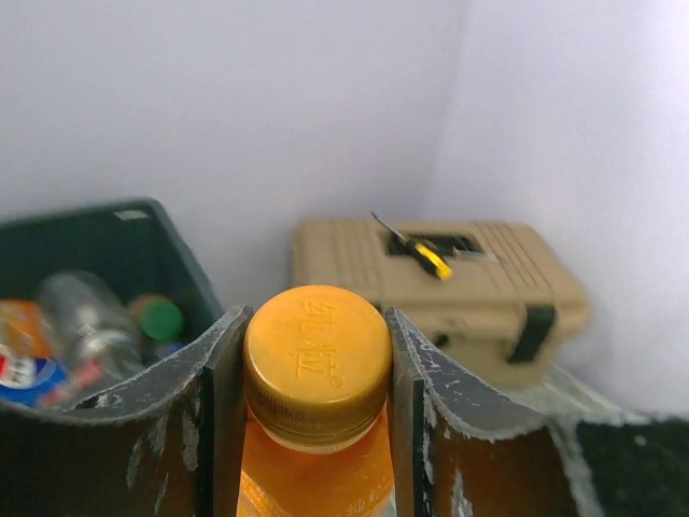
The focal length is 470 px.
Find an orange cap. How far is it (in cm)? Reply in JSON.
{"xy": [315, 338], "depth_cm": 11.6}
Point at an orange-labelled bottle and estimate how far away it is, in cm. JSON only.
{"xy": [315, 457], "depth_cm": 12.4}
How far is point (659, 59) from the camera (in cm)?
62.5
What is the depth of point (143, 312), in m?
0.457
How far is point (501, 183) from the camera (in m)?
0.869
